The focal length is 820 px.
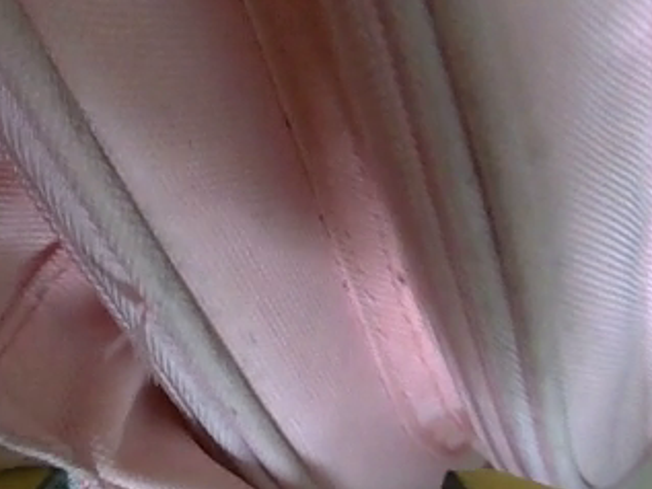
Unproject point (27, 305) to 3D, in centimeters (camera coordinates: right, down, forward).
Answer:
(-2.9, 0.6, 7.8)

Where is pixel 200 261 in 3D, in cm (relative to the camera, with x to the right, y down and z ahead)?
(-1.4, 0.2, 8.8)

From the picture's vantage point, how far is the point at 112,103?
0.075m

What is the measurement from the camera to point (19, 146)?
0.233 ft

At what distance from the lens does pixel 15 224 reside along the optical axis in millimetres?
76

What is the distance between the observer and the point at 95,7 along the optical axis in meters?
0.070

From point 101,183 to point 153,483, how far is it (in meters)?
0.036

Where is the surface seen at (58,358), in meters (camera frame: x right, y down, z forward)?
(-0.027, 0.012, 0.081)

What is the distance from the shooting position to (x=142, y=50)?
0.075 m

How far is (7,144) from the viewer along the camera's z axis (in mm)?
71

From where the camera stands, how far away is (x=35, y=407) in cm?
7.9

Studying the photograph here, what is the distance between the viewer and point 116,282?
0.267ft

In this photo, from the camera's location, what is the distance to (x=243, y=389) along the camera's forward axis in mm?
98

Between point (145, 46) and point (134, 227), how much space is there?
0.059ft
